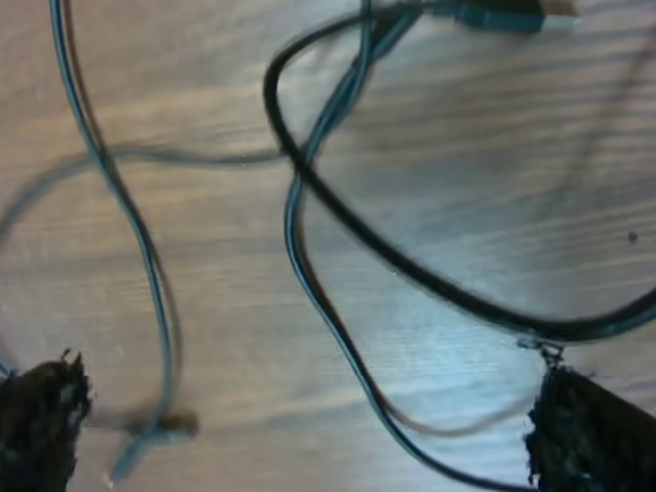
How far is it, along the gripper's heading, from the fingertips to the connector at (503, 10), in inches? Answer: 4.9 inches
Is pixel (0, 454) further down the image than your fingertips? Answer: Yes
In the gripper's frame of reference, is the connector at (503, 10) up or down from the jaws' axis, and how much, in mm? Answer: Up by 55 millimeters
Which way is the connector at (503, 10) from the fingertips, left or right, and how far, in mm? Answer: Right by 67 millimeters
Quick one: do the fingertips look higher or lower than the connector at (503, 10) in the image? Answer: Lower
